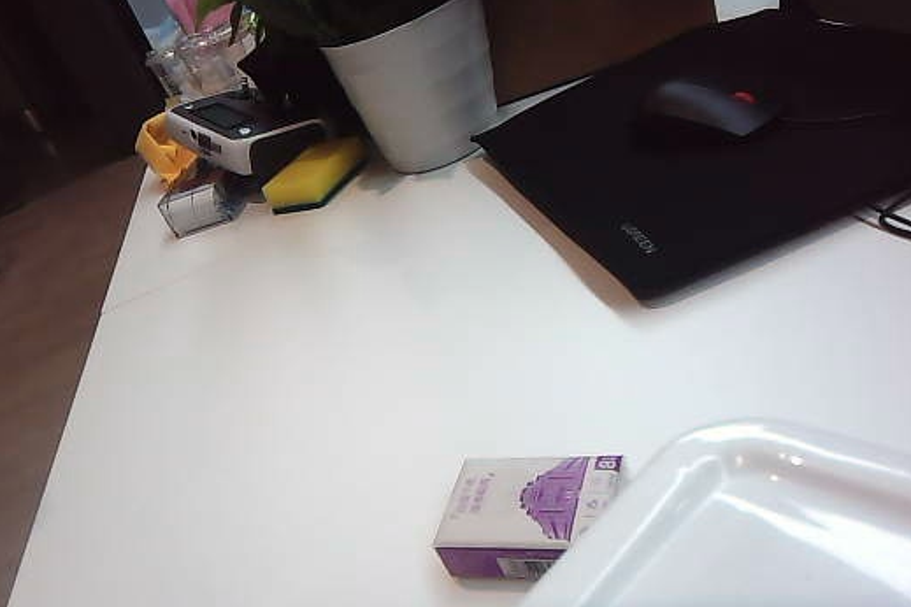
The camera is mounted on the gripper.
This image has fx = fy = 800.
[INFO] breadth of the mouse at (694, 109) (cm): 4
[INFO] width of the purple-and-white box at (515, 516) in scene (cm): 7
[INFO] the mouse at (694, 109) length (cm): 9
